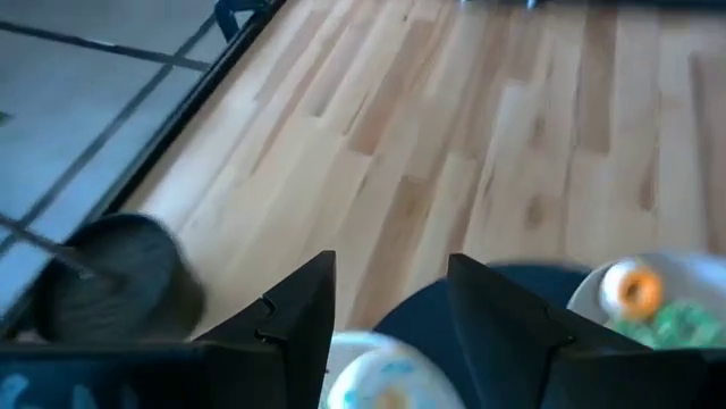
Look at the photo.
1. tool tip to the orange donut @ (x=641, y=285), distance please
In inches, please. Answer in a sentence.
It measures 12.4 inches.
